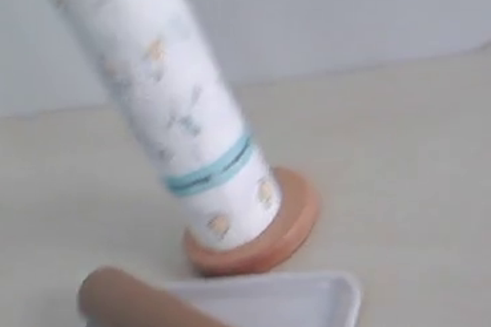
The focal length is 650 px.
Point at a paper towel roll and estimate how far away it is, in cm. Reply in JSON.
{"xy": [129, 13], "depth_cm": 43.5}
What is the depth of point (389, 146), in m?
0.623
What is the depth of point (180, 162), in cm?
51.0
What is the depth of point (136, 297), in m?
0.518
